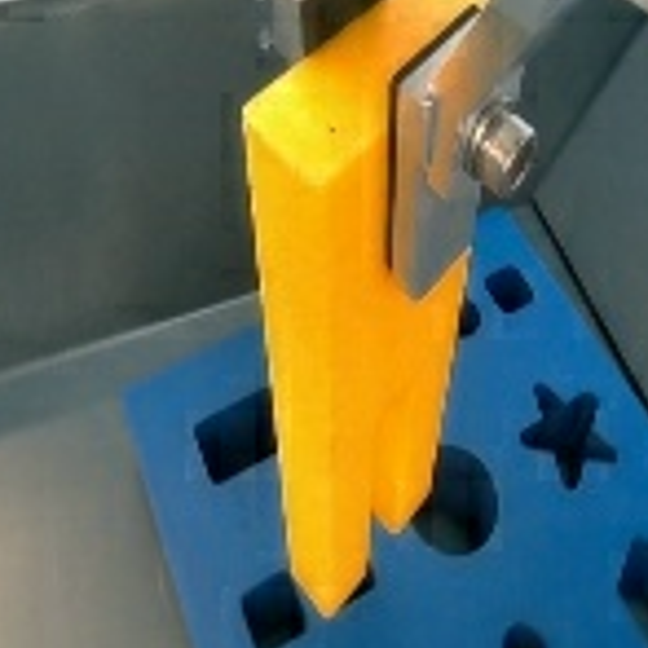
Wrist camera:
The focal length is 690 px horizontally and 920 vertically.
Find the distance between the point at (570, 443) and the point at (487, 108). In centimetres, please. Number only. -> 26.9
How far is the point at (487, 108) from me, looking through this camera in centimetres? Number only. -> 11.6
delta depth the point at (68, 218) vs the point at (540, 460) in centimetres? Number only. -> 5.8
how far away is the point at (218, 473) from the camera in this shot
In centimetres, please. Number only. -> 35.7
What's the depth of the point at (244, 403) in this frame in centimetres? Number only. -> 33.8
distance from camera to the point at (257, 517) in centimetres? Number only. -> 30.5
